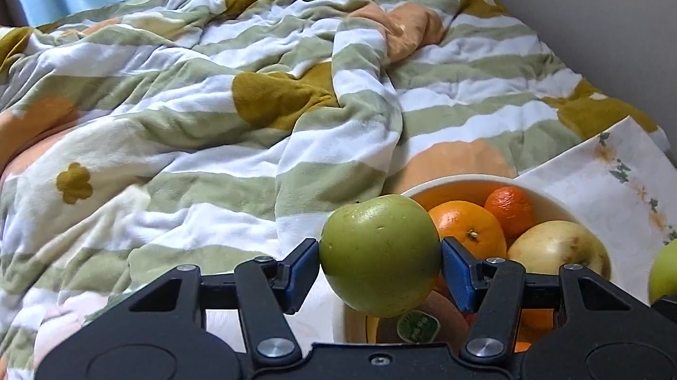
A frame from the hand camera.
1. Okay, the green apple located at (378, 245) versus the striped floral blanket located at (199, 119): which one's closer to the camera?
The green apple is in front.
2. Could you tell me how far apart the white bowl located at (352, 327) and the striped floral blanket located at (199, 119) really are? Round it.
My estimate is 44 cm.
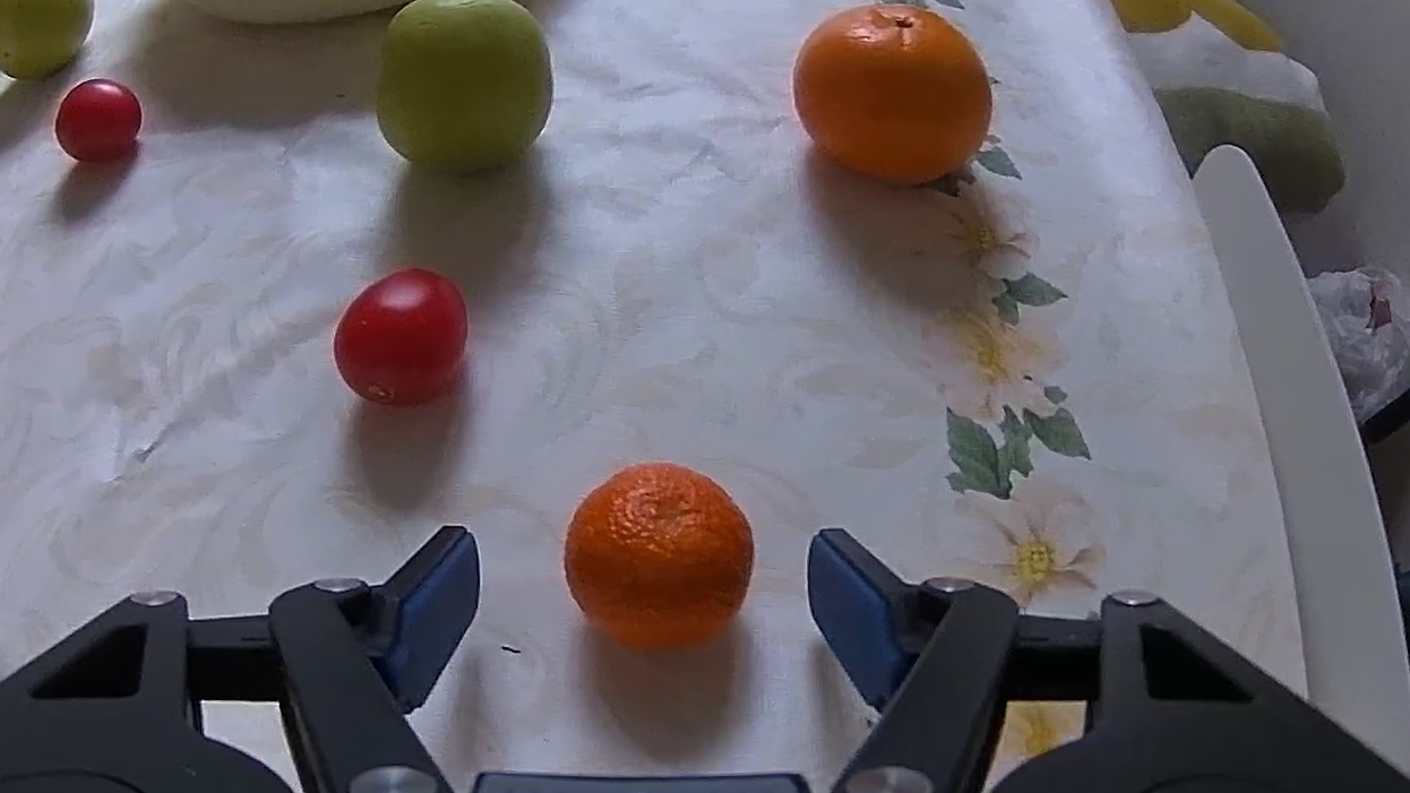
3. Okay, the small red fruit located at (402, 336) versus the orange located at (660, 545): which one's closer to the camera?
The orange is in front.
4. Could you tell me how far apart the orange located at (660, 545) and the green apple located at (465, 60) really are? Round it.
My estimate is 13 cm.
